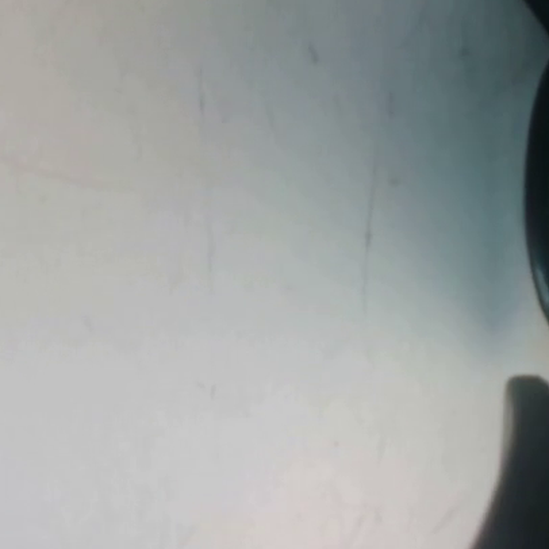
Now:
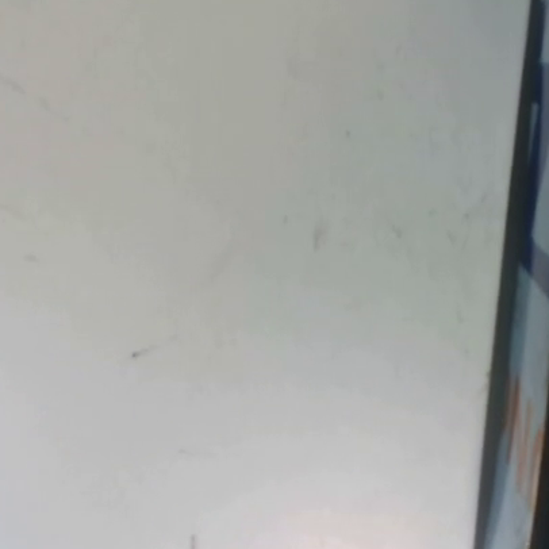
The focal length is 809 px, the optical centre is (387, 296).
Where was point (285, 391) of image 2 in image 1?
out of view
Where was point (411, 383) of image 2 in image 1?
out of view
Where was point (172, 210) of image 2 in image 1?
out of view
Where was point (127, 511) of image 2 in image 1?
out of view
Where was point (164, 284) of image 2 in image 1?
out of view
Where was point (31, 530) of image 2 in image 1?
out of view
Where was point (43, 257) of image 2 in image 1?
out of view
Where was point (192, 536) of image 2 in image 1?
out of view
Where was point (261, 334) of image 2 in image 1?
out of view
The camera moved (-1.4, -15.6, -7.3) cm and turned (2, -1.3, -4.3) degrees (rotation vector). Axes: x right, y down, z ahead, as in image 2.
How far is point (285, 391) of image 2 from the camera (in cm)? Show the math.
Match in image 1: out of view, so can't triangulate
Depth ≈ 17.3 cm
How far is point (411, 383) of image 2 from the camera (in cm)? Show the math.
Match in image 1: out of view, so can't triangulate
Depth ≈ 17.4 cm
